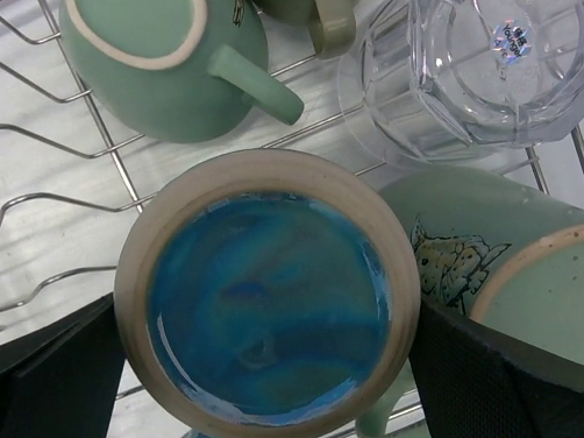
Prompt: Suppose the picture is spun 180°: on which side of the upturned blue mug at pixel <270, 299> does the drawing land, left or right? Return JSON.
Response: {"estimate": "left"}

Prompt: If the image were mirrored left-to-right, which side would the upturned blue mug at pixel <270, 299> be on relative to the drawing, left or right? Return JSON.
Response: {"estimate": "right"}

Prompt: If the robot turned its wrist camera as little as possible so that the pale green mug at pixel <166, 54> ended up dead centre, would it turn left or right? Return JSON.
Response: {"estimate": "left"}

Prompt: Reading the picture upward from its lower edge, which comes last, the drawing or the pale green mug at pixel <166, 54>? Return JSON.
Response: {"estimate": "the pale green mug"}

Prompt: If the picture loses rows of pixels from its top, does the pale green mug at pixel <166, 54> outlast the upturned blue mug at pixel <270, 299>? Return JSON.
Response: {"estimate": "no"}

